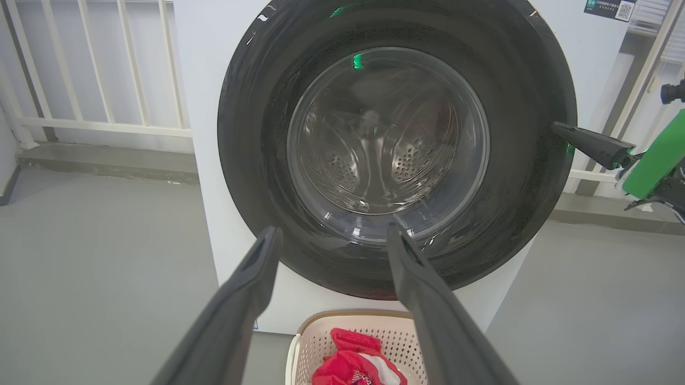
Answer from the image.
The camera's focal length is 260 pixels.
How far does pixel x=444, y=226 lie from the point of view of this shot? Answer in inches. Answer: about 18.1 in
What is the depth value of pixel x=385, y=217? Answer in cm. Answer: about 50.5 cm
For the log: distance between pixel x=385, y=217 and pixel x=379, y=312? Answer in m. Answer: about 0.223 m
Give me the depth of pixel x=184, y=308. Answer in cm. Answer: about 70.9 cm
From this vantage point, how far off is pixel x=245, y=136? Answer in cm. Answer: about 38.7 cm
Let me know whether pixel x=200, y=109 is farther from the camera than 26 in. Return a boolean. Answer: false
